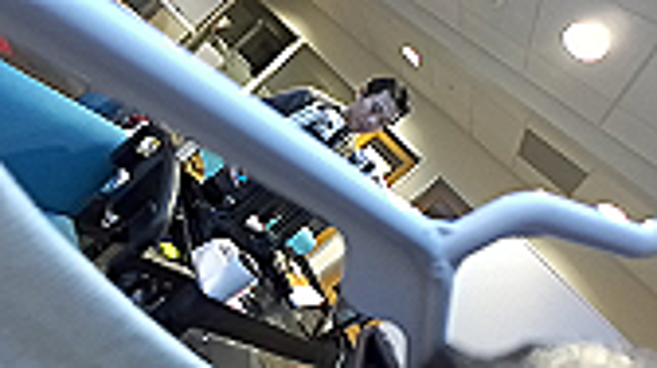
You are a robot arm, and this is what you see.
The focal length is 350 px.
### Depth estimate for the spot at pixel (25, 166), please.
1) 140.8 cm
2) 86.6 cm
2)

